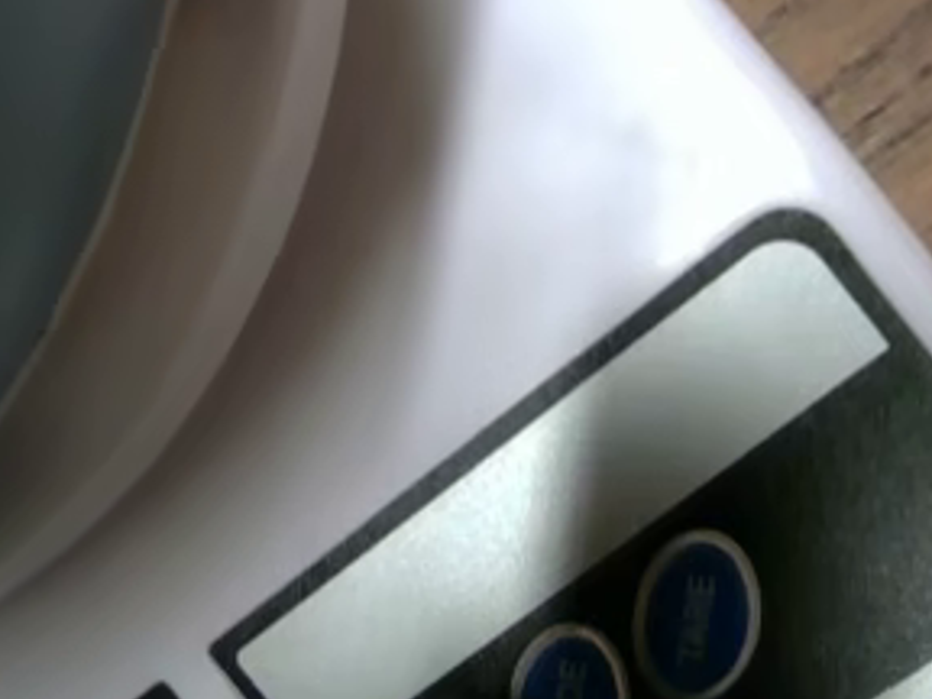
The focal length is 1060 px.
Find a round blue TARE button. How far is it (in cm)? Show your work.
Pixel: (694, 603)
Opposite edges: (635, 618), (758, 618)
Apparent span = 758 - 635 = 123 px
Actual span ≈ 1.1 cm
Distance = focal length × actual span / apparent span = 1060 × 1.1 / 123 = 9.5 cm
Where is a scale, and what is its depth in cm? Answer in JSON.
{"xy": [616, 341], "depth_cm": 9.2}
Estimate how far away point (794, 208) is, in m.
0.09
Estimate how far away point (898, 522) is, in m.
0.09
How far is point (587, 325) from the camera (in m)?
0.09
